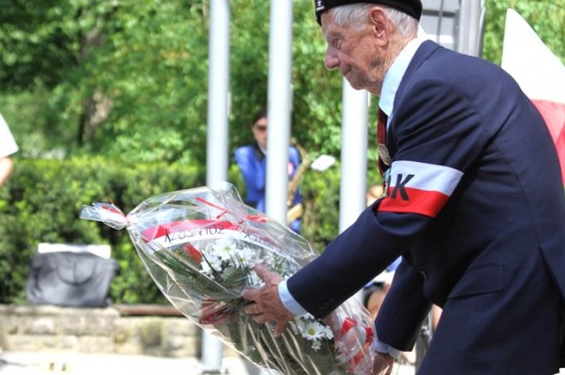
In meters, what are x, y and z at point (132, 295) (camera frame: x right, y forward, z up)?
(-1.22, 10.40, -0.89)

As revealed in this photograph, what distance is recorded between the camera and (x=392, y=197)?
3.27 metres

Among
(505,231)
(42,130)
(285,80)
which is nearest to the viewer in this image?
(505,231)

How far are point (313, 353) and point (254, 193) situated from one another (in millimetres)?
5860

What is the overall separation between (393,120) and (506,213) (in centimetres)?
39

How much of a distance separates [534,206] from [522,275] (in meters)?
0.18

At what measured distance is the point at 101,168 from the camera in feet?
34.9

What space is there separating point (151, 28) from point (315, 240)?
14.2ft

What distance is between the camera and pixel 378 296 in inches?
346

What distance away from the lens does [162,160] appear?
537 inches

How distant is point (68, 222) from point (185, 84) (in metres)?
3.46

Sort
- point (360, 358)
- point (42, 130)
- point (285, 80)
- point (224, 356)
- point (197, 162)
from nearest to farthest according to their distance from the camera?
point (360, 358) < point (285, 80) < point (224, 356) < point (197, 162) < point (42, 130)

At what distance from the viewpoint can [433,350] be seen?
10.9 ft

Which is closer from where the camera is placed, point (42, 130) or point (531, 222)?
point (531, 222)

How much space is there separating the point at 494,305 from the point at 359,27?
2.79 ft

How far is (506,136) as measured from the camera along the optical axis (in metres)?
3.23

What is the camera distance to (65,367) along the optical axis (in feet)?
30.6

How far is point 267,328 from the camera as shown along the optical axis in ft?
12.4

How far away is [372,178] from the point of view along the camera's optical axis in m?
11.1

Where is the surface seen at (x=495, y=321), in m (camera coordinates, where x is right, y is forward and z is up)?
(0.53, 3.20, -0.34)

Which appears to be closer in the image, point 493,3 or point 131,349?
point 131,349

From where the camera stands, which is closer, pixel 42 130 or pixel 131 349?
pixel 131 349

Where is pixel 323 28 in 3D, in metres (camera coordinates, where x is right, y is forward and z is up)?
(0.12, 3.59, 0.45)
